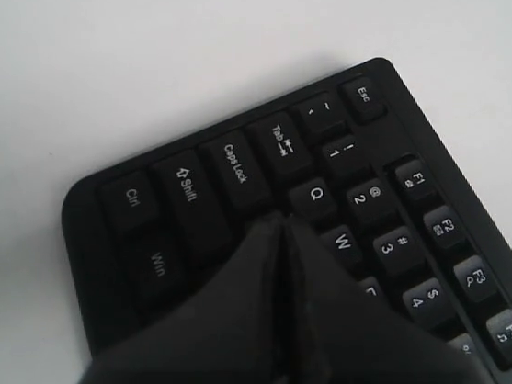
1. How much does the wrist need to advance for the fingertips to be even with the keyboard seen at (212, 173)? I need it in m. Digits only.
0.050
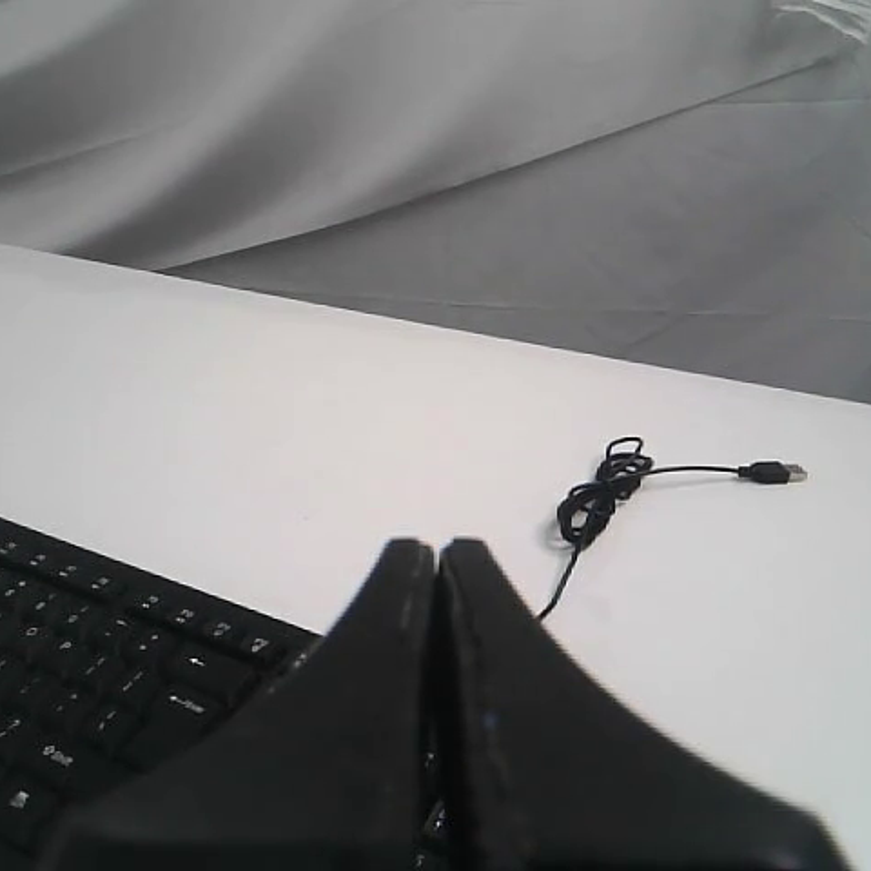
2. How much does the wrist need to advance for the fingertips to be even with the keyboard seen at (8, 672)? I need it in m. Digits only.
0.195
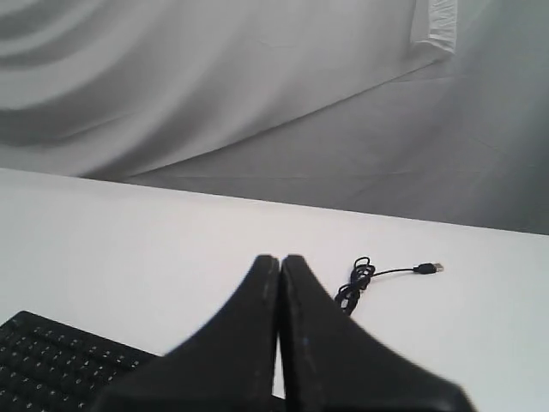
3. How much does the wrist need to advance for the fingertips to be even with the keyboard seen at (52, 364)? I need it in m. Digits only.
0.241
